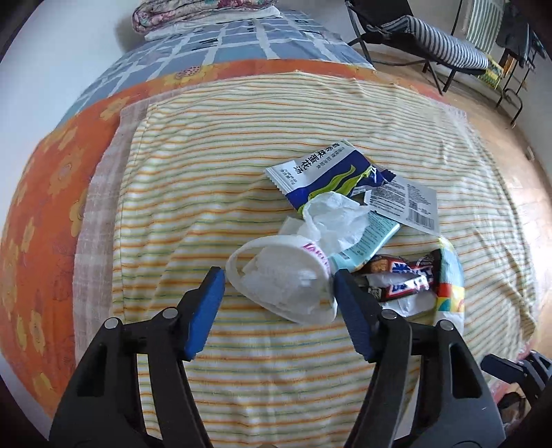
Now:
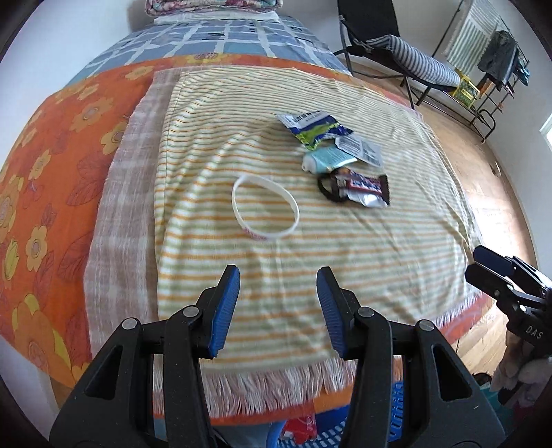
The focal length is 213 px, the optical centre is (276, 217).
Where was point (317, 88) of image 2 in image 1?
[334, 96]
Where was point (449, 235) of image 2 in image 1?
[505, 301]
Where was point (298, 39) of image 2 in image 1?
[305, 32]
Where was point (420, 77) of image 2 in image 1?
[447, 61]
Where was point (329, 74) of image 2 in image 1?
[348, 72]
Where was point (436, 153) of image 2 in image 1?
[490, 169]
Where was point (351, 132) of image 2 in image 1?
[392, 176]
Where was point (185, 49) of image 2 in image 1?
[171, 66]
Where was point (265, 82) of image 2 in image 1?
[257, 101]
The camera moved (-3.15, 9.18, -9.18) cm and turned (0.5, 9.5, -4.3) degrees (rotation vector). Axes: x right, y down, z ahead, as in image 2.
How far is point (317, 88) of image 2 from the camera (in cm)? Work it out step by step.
In image 1: (334, 96)
Lens distortion: too large to triangulate
Depth ≈ 34.5 cm
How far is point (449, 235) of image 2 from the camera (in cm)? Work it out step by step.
In image 1: (505, 301)
Lens distortion: too large to triangulate
Depth ≈ 25.4 cm
